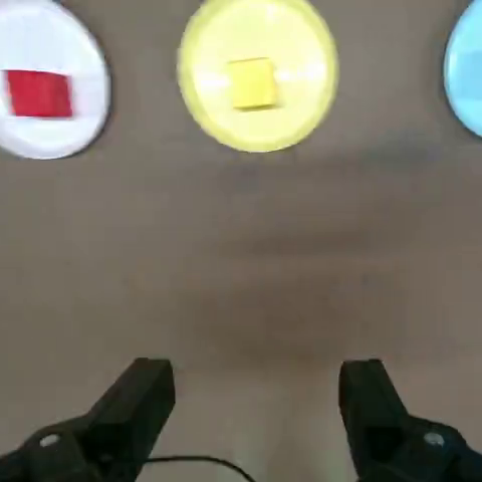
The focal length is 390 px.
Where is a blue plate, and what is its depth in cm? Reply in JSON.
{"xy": [474, 100], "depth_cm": 48.0}
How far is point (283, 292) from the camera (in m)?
0.568
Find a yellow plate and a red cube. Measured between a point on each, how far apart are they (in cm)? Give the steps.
Yellow plate: pixel (202, 84), depth ≈ 47.3 cm
Red cube: pixel (39, 92), depth ≈ 43.9 cm
Difference across the image ≈ 18.0 cm
Depth difference = 47.3 - 43.9 = 3.4 cm
Distance = sqrt(difference across the image^2 + depth difference^2) = sqrt(18.0^2 + 3.4^2) = 18.3 cm
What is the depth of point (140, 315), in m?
0.582
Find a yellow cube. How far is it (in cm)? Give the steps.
Location: (252, 82)
Edge pixels: (232, 86), (275, 82)
Apparent size = sqrt((275 - 232)^2 + (86 - 82)^2) = 43 px
Physical size ≈ 4.9 cm
Depth = focal length * physical size / apparent size = 390 * 4.9 / 43 = 44.4 cm
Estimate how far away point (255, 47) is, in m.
0.462
